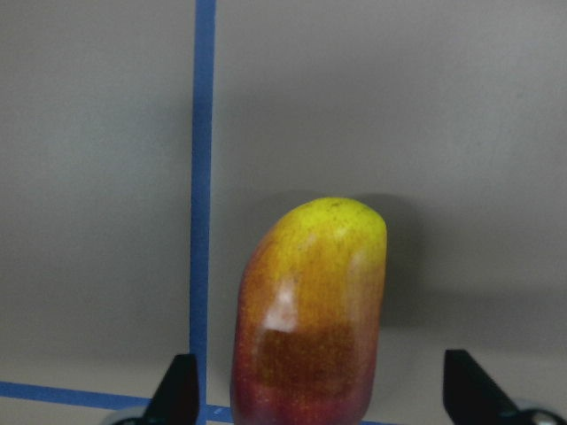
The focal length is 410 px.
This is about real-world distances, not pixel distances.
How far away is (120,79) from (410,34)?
13.8 centimetres

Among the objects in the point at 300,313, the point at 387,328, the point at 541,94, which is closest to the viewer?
the point at 300,313

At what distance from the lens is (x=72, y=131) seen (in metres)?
0.205

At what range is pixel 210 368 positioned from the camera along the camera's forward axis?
0.218 m

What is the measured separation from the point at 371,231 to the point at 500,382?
116mm

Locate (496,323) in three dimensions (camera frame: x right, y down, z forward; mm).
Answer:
(102, 55, 200)

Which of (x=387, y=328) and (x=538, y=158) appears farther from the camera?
(x=387, y=328)

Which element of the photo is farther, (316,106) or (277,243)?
(316,106)

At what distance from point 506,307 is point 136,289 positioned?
7.33 inches

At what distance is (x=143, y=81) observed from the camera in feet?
0.648

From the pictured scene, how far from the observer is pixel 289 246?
15.8cm

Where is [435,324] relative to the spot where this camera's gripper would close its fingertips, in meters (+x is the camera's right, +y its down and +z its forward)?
(0.061, -0.003, 0.042)

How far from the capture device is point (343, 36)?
0.185 meters

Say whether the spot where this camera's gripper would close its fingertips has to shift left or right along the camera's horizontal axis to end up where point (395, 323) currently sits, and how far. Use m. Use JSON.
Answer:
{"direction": "right", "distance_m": 0.042}

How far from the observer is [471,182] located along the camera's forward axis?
0.190 m

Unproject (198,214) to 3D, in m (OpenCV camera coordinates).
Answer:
(-0.045, 0.001, 0.206)

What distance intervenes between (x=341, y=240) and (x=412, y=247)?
0.059m

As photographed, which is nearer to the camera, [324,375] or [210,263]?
[324,375]

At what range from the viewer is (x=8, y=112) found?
20.5cm

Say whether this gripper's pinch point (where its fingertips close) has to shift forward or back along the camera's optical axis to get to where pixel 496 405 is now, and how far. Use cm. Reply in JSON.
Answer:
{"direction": "back", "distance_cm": 5.0}

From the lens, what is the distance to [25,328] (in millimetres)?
226

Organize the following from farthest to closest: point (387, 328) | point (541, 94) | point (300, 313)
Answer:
point (387, 328), point (541, 94), point (300, 313)

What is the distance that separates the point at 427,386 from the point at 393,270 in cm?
6.4

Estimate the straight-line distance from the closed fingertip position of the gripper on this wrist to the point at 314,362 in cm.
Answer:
0.5

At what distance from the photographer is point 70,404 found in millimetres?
231

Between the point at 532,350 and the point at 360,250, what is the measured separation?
0.115 metres

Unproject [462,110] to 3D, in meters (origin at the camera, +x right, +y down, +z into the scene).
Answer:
(0.079, -0.046, 0.185)
